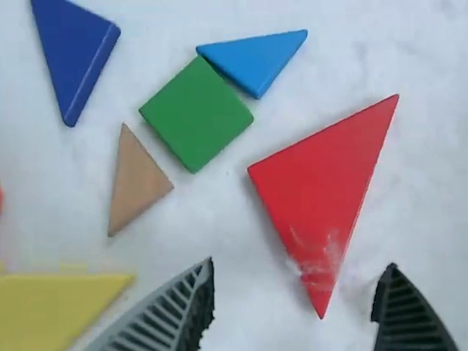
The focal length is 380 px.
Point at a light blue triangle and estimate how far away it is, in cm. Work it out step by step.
Pixel: (255, 58)
Endpoints: (251, 37), (260, 97)
Size in pixels = sqrt((260 - 251)^2 + (97 - 37)^2) = 61 px
Actual size: about 2.4 cm
Depth = focal length * actual size / size in pixels = 380 * 2.4 / 61 = 15.0 cm
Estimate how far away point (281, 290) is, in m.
0.160
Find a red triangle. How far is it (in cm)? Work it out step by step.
Pixel: (330, 192)
Endpoints: (248, 168), (360, 207)
Size in pixels = sqrt((360 - 248)^2 + (207 - 168)^2) = 119 px
Actual size: about 4.8 cm
Depth = focal length * actual size / size in pixels = 380 * 4.8 / 119 = 15.3 cm
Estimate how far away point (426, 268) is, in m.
0.155
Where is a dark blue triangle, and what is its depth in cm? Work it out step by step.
Pixel: (73, 50)
Endpoints: (46, 64), (114, 46)
Size in pixels = sqrt((114 - 46)^2 + (64 - 46)^2) = 70 px
Actual size: about 3.0 cm
Depth = focal length * actual size / size in pixels = 380 * 3.0 / 70 = 16.3 cm
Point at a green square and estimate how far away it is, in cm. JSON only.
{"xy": [196, 113], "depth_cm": 15.4}
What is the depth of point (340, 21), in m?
0.160
